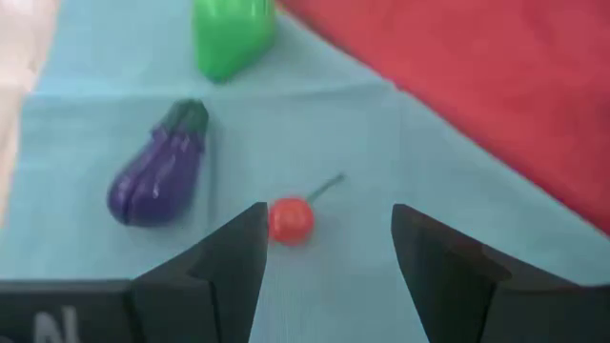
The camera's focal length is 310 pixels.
Input: Can you estimate how wide the purple eggplant @ (160, 168) actually is?
Output: 3.4 centimetres
Input: Please report the distance between the lens and the purple eggplant @ (160, 168).
Output: 14.9 centimetres
Input: Which has the larger depth value, the green pear @ (232, 33) or the small red cherry @ (291, 220)?
Output: The green pear
